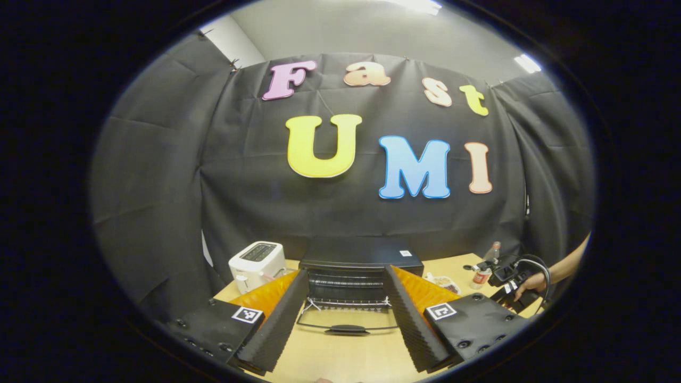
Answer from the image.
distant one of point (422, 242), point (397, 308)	point (422, 242)
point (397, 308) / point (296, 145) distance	75.4 centimeters
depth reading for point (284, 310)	7.7 centimeters
